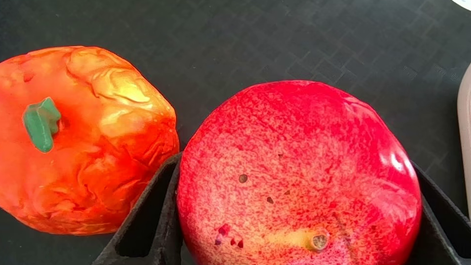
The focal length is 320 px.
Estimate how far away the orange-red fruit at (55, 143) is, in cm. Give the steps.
Actual size ≈ 6.8 cm
Edge pixels: (4, 209), (123, 58)
Size in the image = sqrt((123 - 4)^2 + (209 - 58)^2) = 192 px
Distance from the camera = focal length * actual size / size in the image = 320 * 6.8 / 192 = 11.3 cm
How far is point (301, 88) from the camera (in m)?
0.082
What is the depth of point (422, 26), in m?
0.169
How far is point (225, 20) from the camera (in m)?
0.176
